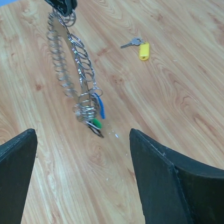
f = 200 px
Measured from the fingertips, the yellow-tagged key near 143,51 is 0.360m away.
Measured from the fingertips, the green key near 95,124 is 0.214m away.
